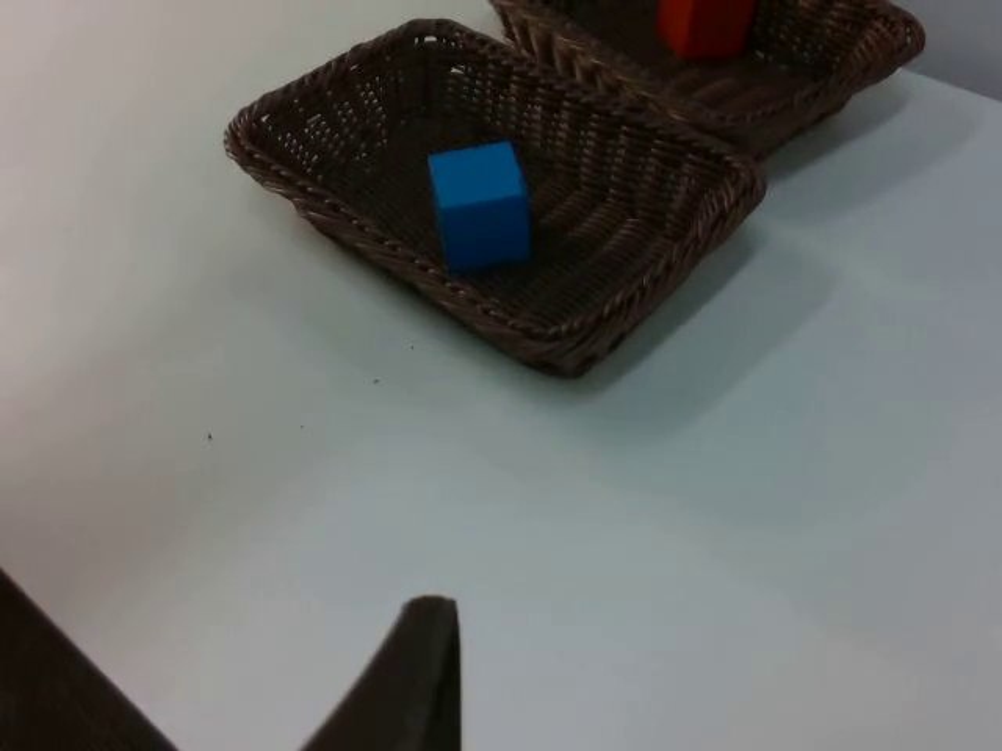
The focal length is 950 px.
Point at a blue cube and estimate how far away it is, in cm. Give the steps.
Location: (481, 196)
Opposite edges: (472, 149), (492, 264)
Apparent size = √((492 − 472)² + (264 − 149)²) = 117 px
Actual size ≈ 6.7 cm
Distance = focal length × actual size ÷ apparent size = 950 × 6.7 ÷ 117 = 54.4 cm
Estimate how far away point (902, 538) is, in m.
0.449
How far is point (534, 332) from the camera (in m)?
0.462
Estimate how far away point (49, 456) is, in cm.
50.2
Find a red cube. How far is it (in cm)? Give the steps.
Location: (697, 27)
Opposite edges: (659, 28), (749, 28)
Apparent size = 749 − 659 = 90 px
Actual size ≈ 6.4 cm
Distance = focal length × actual size ÷ apparent size = 950 × 6.4 ÷ 90 = 67.6 cm
